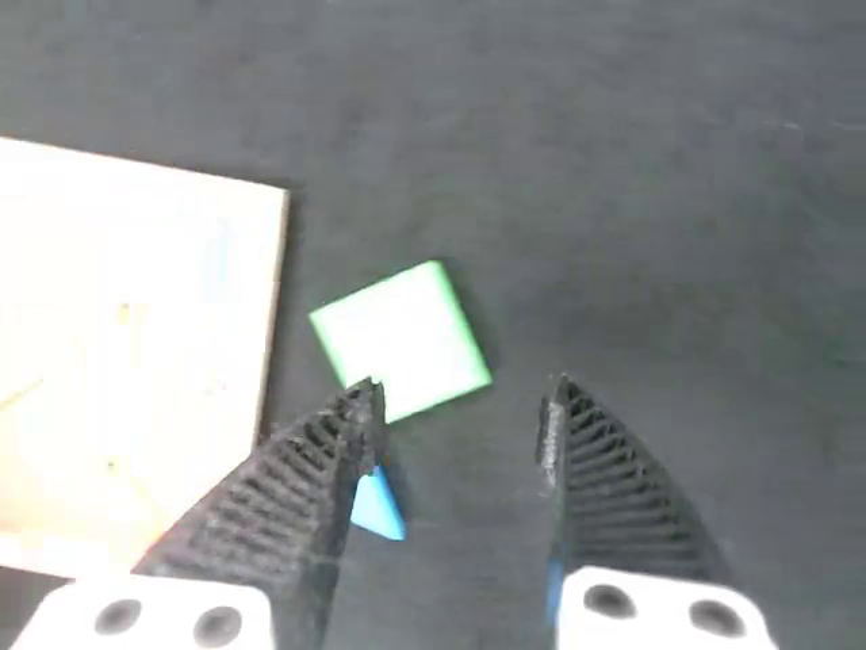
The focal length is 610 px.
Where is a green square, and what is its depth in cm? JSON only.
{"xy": [399, 341], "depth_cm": 16.4}
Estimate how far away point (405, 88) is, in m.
0.159
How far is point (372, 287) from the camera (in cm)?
16.2
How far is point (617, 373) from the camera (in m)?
0.176
